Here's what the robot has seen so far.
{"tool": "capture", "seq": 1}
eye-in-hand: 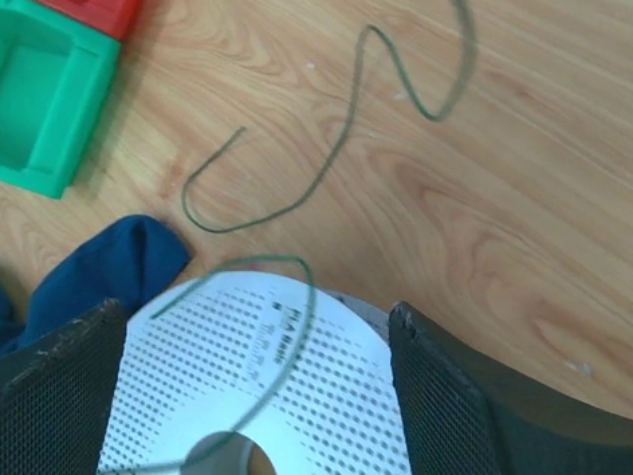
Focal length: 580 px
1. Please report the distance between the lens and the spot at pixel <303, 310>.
250 millimetres
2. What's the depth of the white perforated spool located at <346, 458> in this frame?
229 millimetres
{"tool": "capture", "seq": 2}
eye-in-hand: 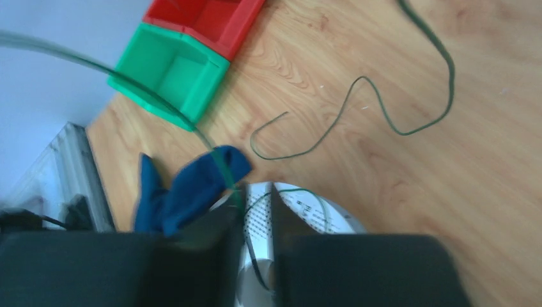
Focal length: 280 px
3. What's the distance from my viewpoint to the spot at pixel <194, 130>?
432 millimetres
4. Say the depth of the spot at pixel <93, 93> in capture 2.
619 millimetres
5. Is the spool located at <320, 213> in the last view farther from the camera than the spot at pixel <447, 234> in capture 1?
no
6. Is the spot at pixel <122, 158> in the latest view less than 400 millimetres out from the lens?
no
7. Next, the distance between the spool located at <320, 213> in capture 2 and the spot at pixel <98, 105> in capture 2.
627 millimetres
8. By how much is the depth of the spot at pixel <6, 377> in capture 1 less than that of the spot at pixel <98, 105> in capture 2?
559 millimetres
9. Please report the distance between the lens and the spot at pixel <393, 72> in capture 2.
313 millimetres
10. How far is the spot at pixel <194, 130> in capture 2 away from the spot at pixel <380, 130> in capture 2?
272 millimetres
